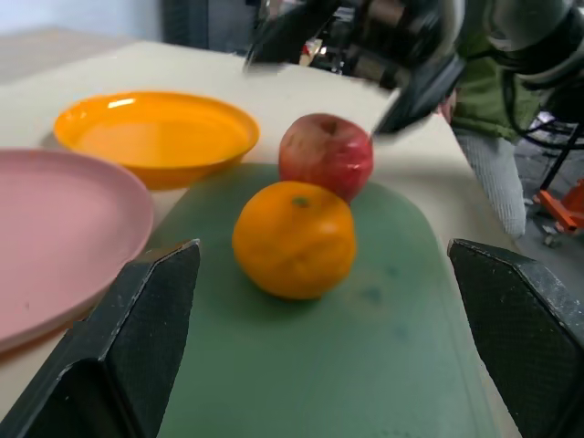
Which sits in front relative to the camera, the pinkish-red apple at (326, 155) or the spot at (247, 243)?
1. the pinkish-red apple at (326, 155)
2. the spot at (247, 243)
2
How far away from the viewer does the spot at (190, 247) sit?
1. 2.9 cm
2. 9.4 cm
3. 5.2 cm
2
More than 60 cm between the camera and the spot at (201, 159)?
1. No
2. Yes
1
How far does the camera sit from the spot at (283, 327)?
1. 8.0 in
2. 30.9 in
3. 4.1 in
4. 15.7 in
1
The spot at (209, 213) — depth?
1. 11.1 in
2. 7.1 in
1
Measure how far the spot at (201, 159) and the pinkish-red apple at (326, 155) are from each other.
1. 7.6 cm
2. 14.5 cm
2
